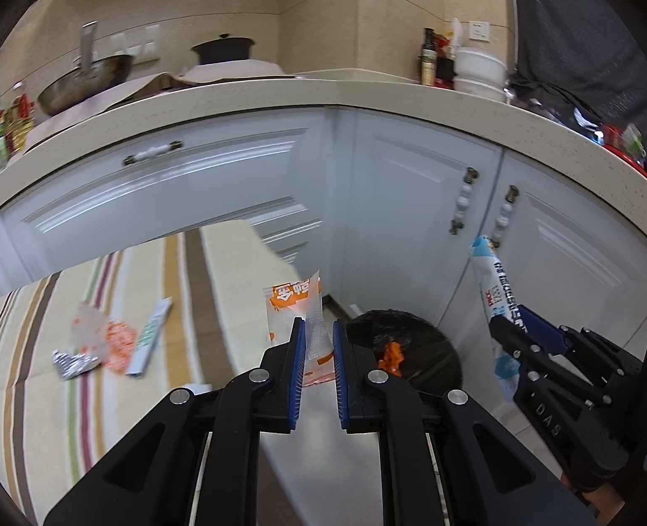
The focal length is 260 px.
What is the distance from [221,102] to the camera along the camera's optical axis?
0.374 meters

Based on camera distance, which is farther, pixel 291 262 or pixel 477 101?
pixel 291 262

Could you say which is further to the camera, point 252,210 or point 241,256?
point 252,210

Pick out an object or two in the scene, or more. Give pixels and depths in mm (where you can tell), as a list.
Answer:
- foil scrap (70, 361)
- orange scrap (392, 355): 504 mm
- orange-dotted clear wrapper (105, 336)
- striped table (39, 412)
- black-lined trash bin (419, 349): 501 mm
- green-printed white sachet (150, 336): 191 mm

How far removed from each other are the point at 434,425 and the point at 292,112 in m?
0.567

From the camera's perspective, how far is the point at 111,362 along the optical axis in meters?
0.160

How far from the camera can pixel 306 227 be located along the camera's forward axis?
693 millimetres

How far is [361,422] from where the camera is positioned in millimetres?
62

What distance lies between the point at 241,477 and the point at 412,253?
0.526 meters

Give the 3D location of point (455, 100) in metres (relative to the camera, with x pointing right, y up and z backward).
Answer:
(0.194, 0.238, -0.287)

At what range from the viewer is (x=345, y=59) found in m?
0.566

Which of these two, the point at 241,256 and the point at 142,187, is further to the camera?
the point at 142,187

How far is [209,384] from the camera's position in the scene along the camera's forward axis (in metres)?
0.173

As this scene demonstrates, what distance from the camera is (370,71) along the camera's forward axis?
1.877 ft

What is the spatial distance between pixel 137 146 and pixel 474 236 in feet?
1.978

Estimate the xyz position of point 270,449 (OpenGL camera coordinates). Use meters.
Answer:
(-0.035, -0.125, -0.138)

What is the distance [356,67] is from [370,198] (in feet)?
1.272

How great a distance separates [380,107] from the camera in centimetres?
41.6
